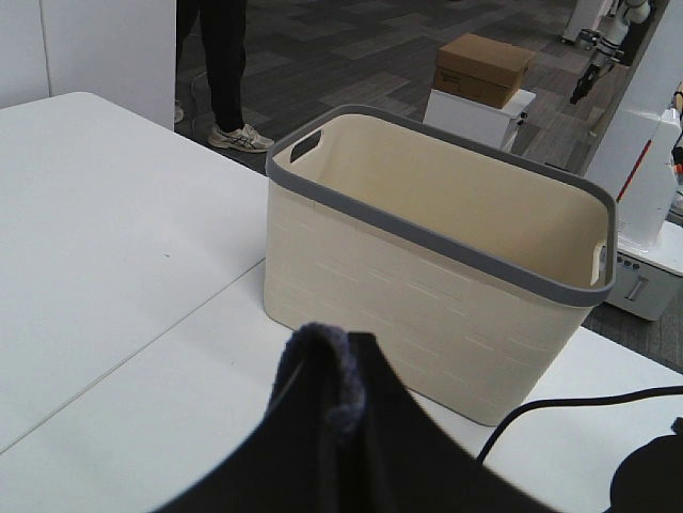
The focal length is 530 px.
**Distance from camera: which is greater, the surface at 538,173 or the surface at 426,278?**
The surface at 538,173 is further.

**Distance from camera: which is greater, the surface at 35,357 or the surface at 49,446?**
The surface at 35,357 is further.

**Distance from camera: which is greater, the surface at 349,27 or the surface at 50,212?**
The surface at 349,27 is further.

**What depth would a depth sensor at the camera report for the surface at 550,252?**
26.4 inches.

**How long would a straight line from the surface at 49,446 to the surface at 426,278 be?**
Straight line: 14.6 inches.

